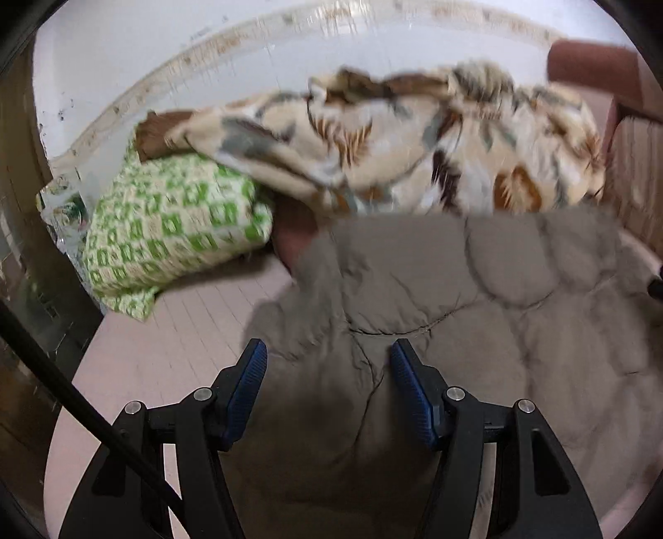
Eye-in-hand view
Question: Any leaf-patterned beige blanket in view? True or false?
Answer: True.

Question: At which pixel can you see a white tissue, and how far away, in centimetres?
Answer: White tissue not found.

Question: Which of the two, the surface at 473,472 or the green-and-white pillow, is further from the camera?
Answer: The green-and-white pillow.

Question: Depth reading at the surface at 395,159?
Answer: 37.7 centimeters.

